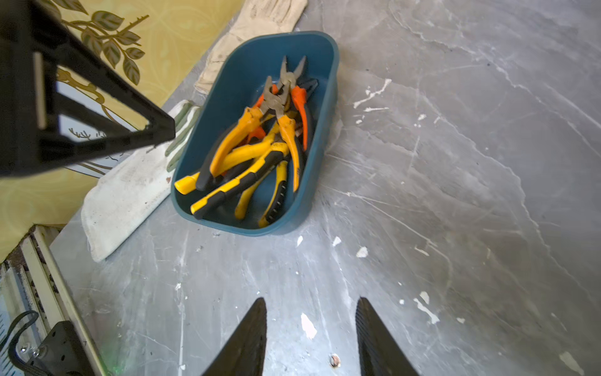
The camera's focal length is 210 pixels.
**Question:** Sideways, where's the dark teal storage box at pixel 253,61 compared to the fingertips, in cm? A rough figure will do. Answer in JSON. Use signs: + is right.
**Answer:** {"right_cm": -8}

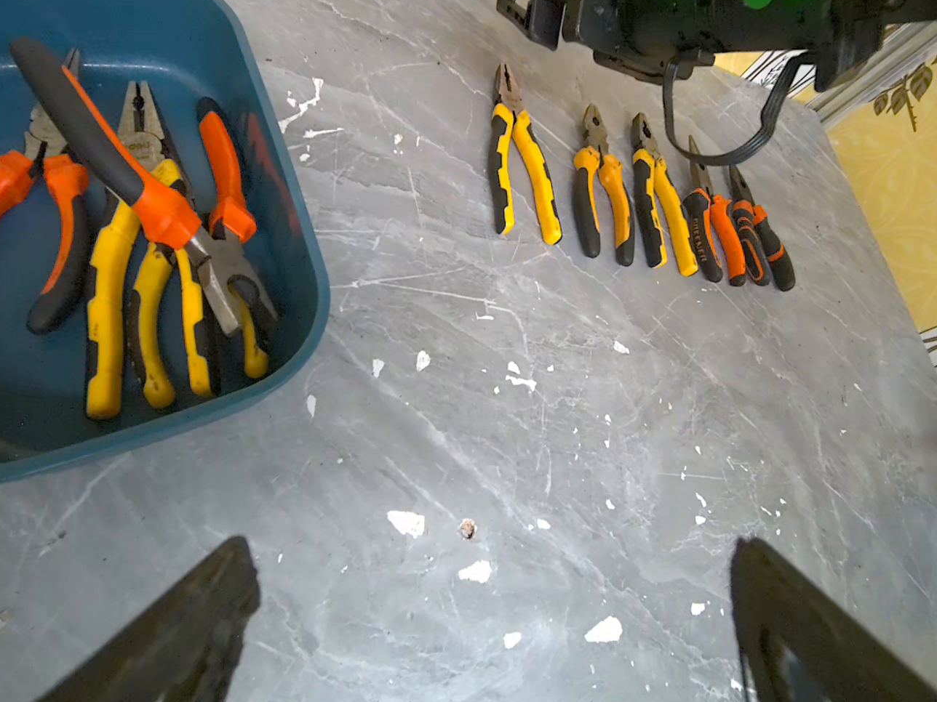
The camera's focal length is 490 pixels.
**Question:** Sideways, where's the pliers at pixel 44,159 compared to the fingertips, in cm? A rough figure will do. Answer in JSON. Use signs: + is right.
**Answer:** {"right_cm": -23}

